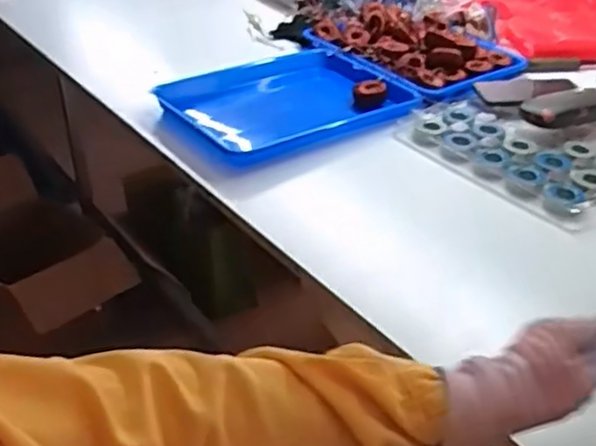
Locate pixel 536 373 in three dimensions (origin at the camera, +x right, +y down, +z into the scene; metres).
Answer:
(0.147, 0.093, 0.423)

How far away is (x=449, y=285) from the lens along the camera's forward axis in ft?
2.65

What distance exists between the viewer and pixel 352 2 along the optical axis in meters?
1.25

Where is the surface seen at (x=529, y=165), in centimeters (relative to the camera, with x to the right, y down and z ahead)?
(28.7, -7.1, 83.6)

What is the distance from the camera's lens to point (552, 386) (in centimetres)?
42.1

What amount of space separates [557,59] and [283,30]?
1.561 feet

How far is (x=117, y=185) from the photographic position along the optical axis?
1699 millimetres

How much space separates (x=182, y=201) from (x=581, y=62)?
3.108 feet

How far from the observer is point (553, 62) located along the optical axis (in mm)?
1114

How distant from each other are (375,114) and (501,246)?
258mm

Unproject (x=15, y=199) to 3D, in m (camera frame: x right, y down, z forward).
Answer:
(-0.633, -0.054, 1.598)

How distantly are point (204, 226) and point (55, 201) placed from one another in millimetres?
338

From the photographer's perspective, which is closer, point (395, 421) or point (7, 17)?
point (395, 421)

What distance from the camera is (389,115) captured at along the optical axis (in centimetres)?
94.2

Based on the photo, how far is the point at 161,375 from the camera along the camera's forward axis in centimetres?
37.1

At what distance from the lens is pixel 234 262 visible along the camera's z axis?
171.5 cm

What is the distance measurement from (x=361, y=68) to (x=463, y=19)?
0.29 m

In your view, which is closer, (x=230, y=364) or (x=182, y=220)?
(x=230, y=364)

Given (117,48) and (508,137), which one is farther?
(117,48)

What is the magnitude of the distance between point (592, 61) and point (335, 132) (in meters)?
0.53

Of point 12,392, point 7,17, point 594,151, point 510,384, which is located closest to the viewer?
point 12,392

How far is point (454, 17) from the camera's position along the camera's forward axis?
1.22 metres

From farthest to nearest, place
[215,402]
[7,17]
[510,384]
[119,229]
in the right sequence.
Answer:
[119,229] > [7,17] > [510,384] > [215,402]
